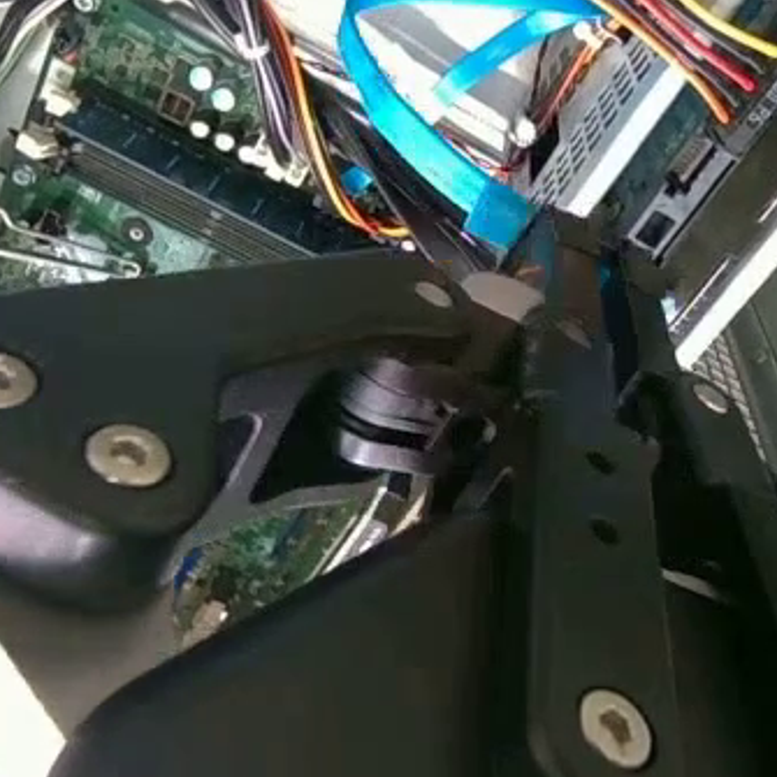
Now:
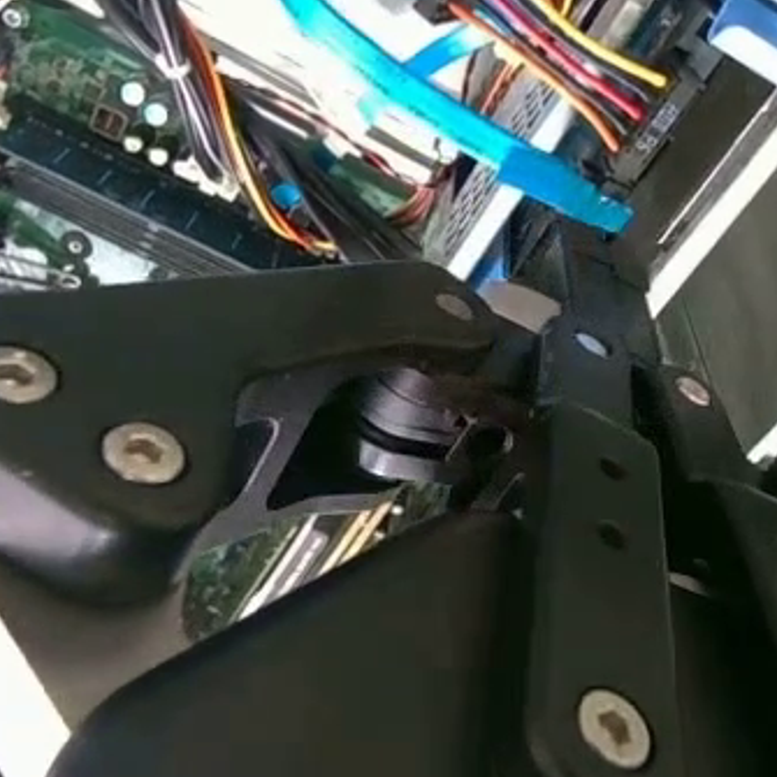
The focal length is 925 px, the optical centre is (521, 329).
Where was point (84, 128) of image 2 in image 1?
[151, 113]
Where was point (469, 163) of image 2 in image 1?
[549, 146]
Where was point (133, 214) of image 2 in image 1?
[199, 199]
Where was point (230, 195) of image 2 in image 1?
[296, 181]
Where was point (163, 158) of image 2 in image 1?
[229, 144]
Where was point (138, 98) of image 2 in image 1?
[205, 83]
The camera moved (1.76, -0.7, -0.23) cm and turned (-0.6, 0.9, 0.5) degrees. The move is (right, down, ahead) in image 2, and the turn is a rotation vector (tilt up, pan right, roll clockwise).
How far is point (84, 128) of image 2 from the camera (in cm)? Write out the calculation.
In image 1: (151, 113)
Lens distortion: small
With the camera's turn undone = (151, 113) rotated by (0.6, -0.9, -0.5) degrees = (131, 105)
Shift in x = 131 − 84 = 47 px
Pixels from centre = 131 − 521 = -390 px
Depth = (focal length × move right − pixels from centre × move ahead) / shift = (925 × 1.76 − (-390) × (-0.23)) / 47 = (1628 − 89.7) / 47 = 1538.3 / 47 = 32.7 cm
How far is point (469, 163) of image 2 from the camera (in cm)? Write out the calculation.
In image 1: (549, 146)
Lens distortion: small
With the camera's turn undone = (549, 146) rotated by (0.6, -0.9, -0.5) degrees = (533, 136)
Shift in x = 533 − 469 = 64 px
Pixels from centre = 533 − 521 = 12 px
Depth = (focal length × move right − pixels from centre × move ahead) / shift = (925 × 1.76 − 12 × (-0.23)) / 64 = (1628 − (-2.76)) / 64 = 1630.76 / 64 = 25.5 cm
